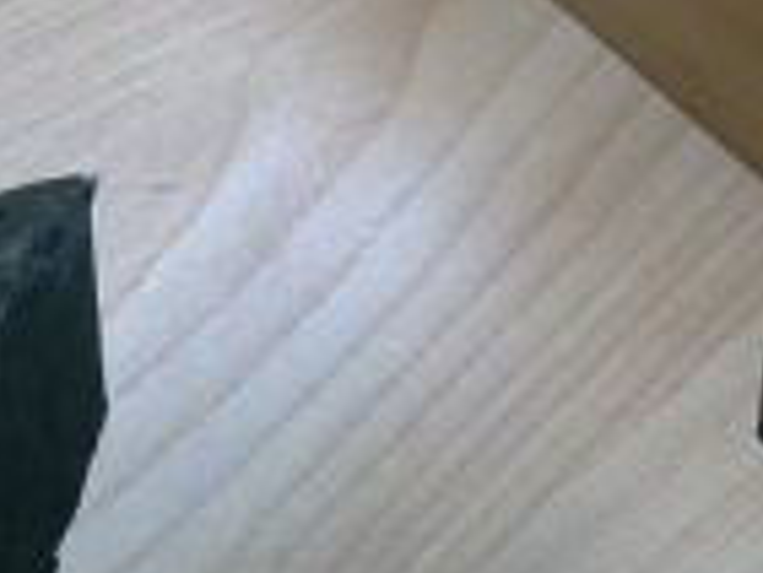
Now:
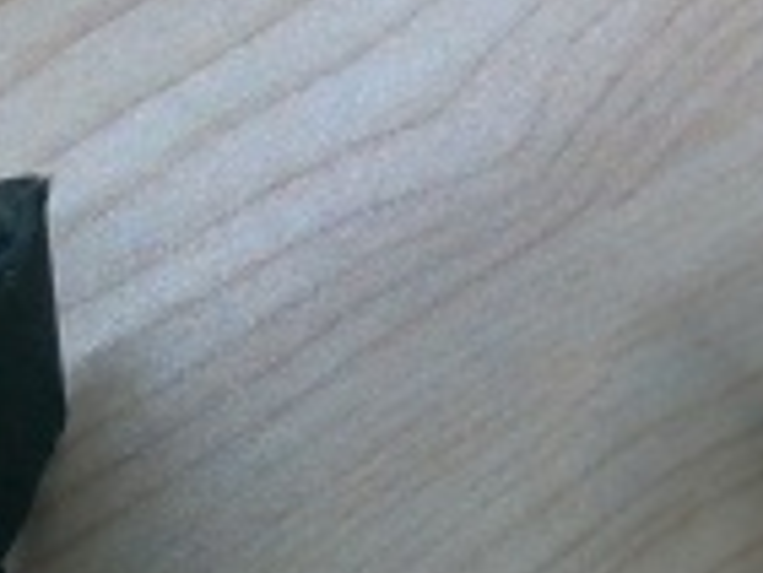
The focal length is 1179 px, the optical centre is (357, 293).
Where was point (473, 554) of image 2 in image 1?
out of view
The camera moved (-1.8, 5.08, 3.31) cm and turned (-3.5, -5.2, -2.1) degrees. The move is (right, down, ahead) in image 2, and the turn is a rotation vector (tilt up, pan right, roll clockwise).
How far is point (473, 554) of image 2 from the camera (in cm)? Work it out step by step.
Same point in image 1: out of view, so can't triangulate
Depth by eye ~ 9.9 cm
